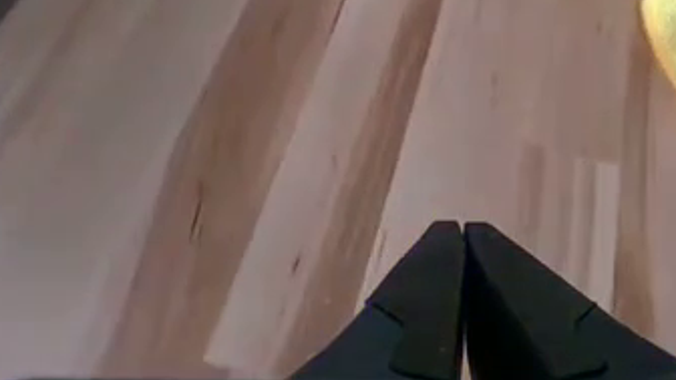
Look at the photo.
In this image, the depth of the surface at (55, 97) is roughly 11 inches.
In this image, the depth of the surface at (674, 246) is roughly 9 inches.
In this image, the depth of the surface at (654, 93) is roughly 11 inches.
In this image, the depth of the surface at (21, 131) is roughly 11 inches.
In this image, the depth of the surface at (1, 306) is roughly 9 inches.
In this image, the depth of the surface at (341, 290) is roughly 9 inches.
